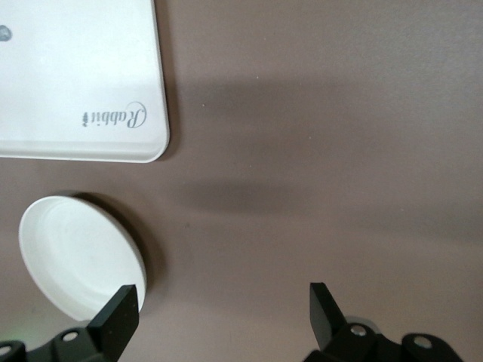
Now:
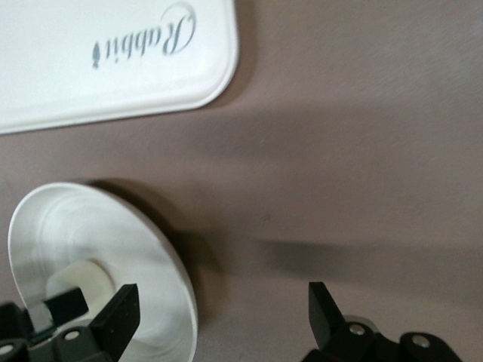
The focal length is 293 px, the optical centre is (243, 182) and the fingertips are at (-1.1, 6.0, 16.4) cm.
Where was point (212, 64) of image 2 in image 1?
[156, 138]
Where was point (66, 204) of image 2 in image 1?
[60, 207]
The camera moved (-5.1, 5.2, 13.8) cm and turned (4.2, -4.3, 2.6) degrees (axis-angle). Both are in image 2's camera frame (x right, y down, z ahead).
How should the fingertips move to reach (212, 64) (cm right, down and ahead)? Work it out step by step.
Same point in image 1: (156, 138)
Lens distortion: small
Without the rotation = (156, 138) rotated by (-4.2, 4.3, -2.6) degrees = (179, 164)
Parallax in y = 164 − 64 = 100 px
Pixels from centre = 164 − 182 = -18 px
Depth = (focal length × move down − pixels from centre × move ahead) ÷ parallax = (293 × 5.2 − (-18) × 13.8) ÷ 100 = (1523.6 − (-248.4)) ÷ 100 = 1772 ÷ 100 = 17.7 cm
Right of the camera = (x − centre x) × depth ÷ focal length = (212 − 243) × 17.7 ÷ 293 = -1.9 cm
Down from the camera = (y − centre y) × depth ÷ focal length = (64 − 182) × 17.7 ÷ 293 = -7.1 cm
Offset = (right, down, depth) − fingertips = (-1.9, -7.1, 17.7) − (-1.1, 6.0, 16.4) = (-0.8, -13.1, 1.3) cm
Between the fingers? no
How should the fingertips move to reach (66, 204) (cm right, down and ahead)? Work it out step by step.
Same point in image 1: (60, 207)
Lens distortion: small
Without the rotation = (60, 207) rotated by (-4.2, 4.3, -2.6) degrees = (89, 235)
Parallax in y = 235 − 204 = 31 px
Pixels from centre = 235 − 182 = 53 px
Depth = (focal length × move down − pixels from centre × move ahead) ÷ parallax = (293 × 5.2 − 53 × 13.8) ÷ 31 = (1523.6 − 731.4) ÷ 31 = 792.2 ÷ 31 = 25.6 cm
Right of the camera ≈ -15.7 cm
Down from the camera ≈ 2.0 cm
Offset = (right, down, depth) − fingertips = (-15.7, 2.0, 25.6) − (-1.1, 6.0, 16.4) = (-14.6, -4.0, 9.2) cm
Between the fingers? no
